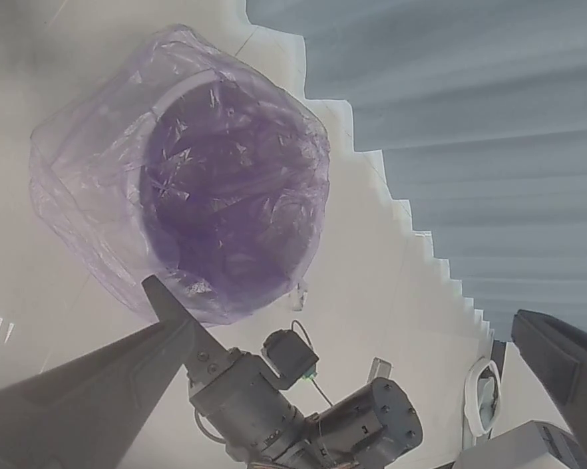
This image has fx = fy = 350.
For the point at column 499, row 208 versus the point at column 275, row 243, the deeper object is the point at column 499, row 208.
In the comparison between the point at column 333, row 0 and the point at column 333, row 40, the closer to the camera is the point at column 333, row 0.
The camera depth at the point at column 201, row 101 is 0.324 m.
The range from the camera to the point at column 135, row 181 is 0.293 m.
The point at column 333, row 40 lies at a distance from the point at column 251, row 16 of about 0.167 m.
The point at column 251, row 16 is at a depth of 0.548 m.
Going straight from the point at column 499, row 208 to the point at column 333, row 0 covers 0.719 m.
